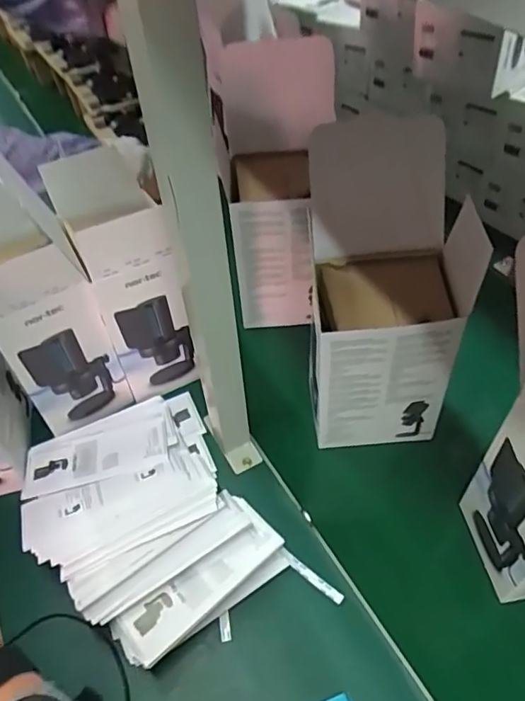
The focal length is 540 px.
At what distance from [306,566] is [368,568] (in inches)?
7.98

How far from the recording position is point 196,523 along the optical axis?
1.950 feet

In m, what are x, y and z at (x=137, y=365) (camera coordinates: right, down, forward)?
(-0.163, 0.019, 0.701)

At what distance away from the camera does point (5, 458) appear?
63.2 centimetres

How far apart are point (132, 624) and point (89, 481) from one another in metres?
0.175

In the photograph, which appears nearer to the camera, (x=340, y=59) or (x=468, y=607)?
(x=468, y=607)

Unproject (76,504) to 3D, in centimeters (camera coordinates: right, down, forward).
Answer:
(-21.5, 17.8, 62.4)

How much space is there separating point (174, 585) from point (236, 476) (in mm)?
154

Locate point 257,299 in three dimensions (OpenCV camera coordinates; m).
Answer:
(-0.008, -0.077, 0.805)

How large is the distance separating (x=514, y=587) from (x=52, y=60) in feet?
4.641

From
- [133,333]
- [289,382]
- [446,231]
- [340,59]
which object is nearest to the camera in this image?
[446,231]

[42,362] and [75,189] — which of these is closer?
[42,362]

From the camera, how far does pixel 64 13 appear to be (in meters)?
0.956

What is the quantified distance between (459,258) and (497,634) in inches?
18.15

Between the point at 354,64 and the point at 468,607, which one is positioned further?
the point at 354,64

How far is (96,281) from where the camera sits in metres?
0.584

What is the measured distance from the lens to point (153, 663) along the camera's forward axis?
1.749 ft

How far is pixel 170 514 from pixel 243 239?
359 millimetres

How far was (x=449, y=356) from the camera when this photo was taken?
574 millimetres

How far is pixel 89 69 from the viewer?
1.233 meters

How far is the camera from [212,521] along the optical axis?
23.46 inches

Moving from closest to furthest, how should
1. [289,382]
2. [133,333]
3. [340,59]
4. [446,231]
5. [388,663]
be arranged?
[388,663] < [446,231] < [133,333] < [289,382] < [340,59]

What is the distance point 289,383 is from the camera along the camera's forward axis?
872 millimetres
